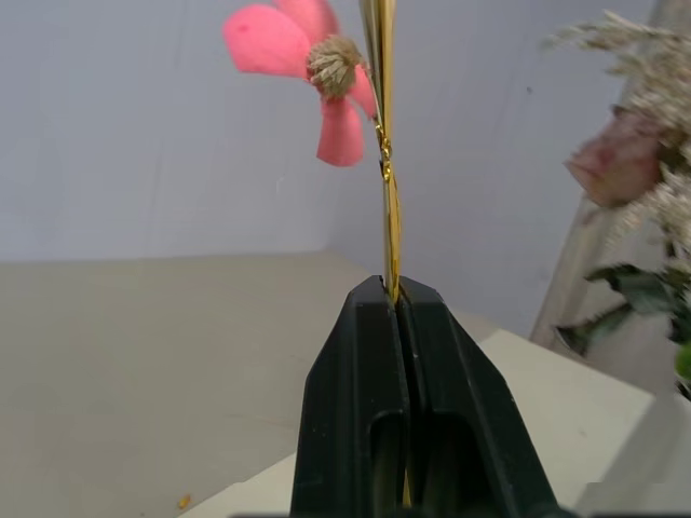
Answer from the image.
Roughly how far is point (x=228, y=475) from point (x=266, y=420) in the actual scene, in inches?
About 3 inches.
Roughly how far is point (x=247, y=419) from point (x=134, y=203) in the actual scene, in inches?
About 14 inches.
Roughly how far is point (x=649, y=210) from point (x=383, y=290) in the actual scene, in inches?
About 4 inches.
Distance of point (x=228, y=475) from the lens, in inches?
About 11 inches.
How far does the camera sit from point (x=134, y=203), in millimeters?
About 559 millimeters.
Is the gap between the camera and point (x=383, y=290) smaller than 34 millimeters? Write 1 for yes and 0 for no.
0
